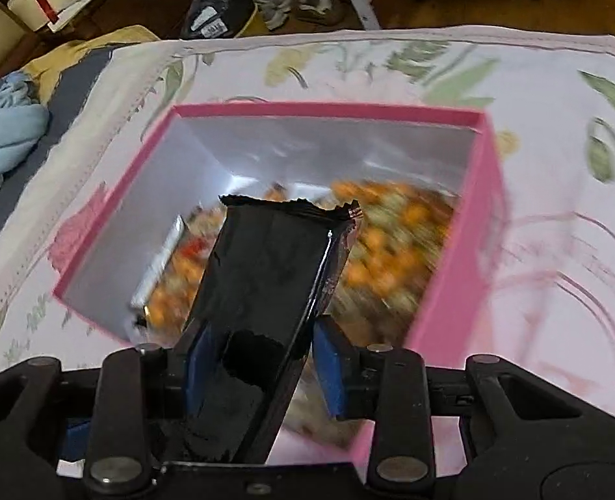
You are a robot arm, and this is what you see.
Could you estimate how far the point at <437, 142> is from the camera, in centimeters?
Close to 30.7 centimeters.
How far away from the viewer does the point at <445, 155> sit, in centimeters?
About 31.4 centimeters.
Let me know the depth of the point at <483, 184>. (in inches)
10.5 inches from the camera.
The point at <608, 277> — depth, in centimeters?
28.3 centimeters, roughly.
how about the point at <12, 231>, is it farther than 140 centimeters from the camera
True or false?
False
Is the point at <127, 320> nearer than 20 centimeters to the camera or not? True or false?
False
